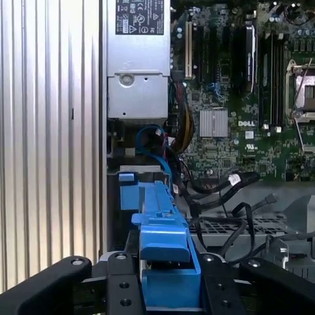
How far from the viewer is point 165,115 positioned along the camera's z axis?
0.892 ft

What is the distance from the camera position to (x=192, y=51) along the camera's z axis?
16.00 inches

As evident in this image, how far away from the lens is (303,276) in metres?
0.35

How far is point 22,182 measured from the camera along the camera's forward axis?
0.42 meters

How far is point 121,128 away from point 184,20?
215 millimetres

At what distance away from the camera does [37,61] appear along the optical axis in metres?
0.42

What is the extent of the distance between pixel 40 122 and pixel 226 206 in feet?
1.12

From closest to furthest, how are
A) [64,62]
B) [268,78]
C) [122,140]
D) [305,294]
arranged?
[305,294] → [122,140] → [268,78] → [64,62]

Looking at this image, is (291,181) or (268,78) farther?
(291,181)

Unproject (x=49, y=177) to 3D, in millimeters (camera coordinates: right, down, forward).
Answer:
(-184, 33, 428)

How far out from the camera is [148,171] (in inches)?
11.11

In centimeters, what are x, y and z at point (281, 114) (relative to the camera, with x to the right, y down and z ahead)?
(19.1, -6.6, 41.6)

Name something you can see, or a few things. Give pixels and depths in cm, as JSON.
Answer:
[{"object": "disk", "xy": [166, 252], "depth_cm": 10.3}]

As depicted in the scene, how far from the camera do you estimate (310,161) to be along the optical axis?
0.43 metres

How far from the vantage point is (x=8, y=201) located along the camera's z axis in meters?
0.42

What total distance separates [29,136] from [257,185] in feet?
1.28

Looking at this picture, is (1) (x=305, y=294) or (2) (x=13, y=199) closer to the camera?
(1) (x=305, y=294)

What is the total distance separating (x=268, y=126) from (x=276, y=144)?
3.9 cm
